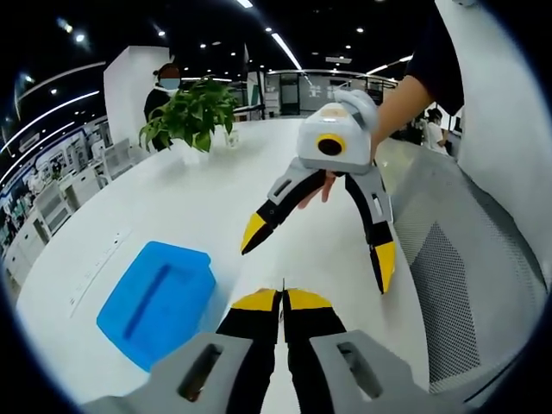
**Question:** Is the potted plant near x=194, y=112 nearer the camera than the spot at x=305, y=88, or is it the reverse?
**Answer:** the potted plant near x=194, y=112

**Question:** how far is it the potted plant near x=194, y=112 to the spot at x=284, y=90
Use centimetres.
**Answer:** approximately 577.5 centimetres

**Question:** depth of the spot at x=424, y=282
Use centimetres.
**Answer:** approximately 20.9 centimetres

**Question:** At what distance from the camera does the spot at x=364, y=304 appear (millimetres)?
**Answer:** approximately 188 millimetres

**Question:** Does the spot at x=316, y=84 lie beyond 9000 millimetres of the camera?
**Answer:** nope

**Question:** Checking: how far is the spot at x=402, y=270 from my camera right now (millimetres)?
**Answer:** approximately 219 millimetres

